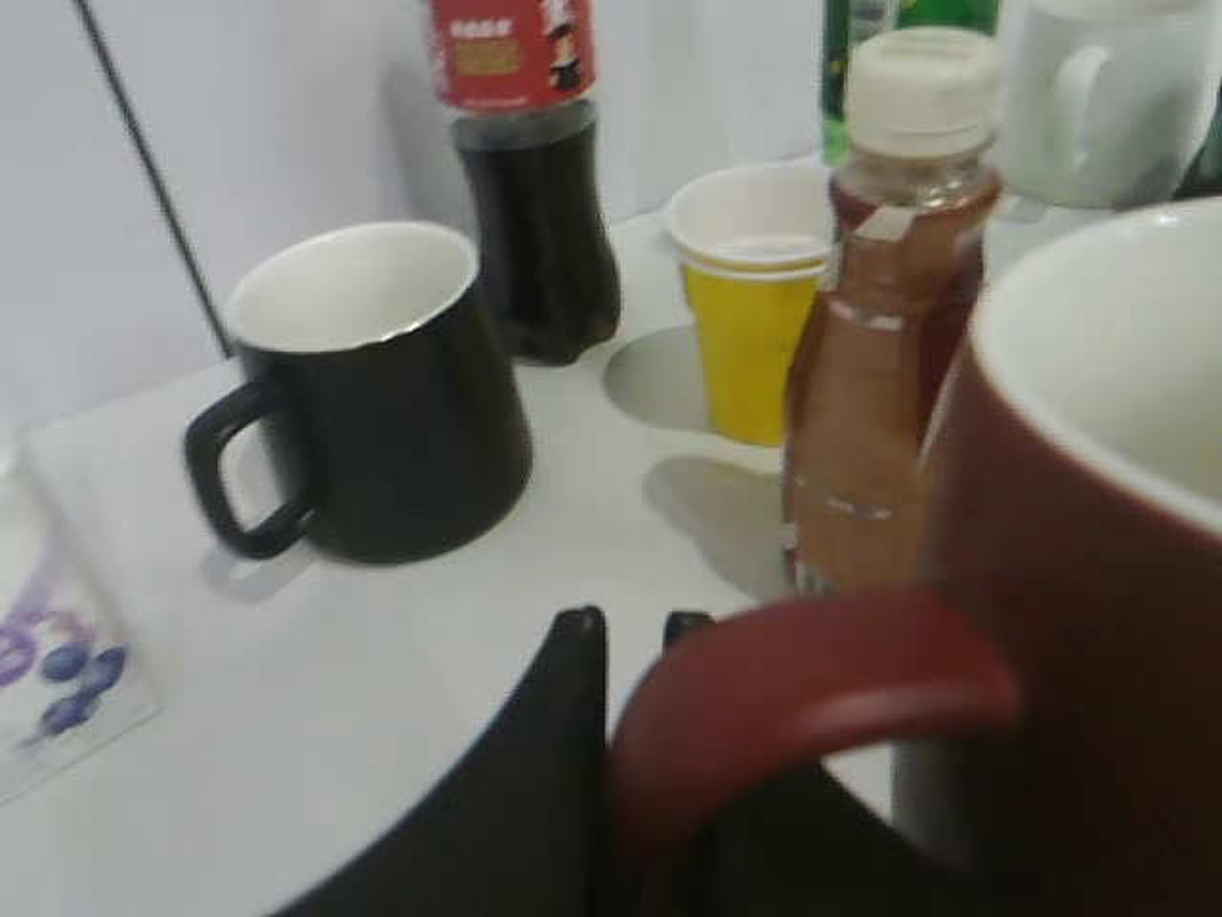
- When a scanner sweeps this picture from top to bottom, does it reach the black mug later than the bottle @ <913, 191>?
- Yes
- If only the right half of the picture were kept, would the black mug be cropped out?
- Yes
- A speaker who always confuses left and right asks for 'the left one' of the bottle @ <913, 191> and the black mug in this picture. Which do they actually want, the bottle @ <913, 191> or the black mug?
- The bottle
- With x set to the handle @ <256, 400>'s center column, would img[:, :x] contain the bottle @ <913, 191>'s center?
- No
- Which side of centre would the handle appear on in a copy of this photo wrongly mirrored left-to-right once, right or left?
- Right
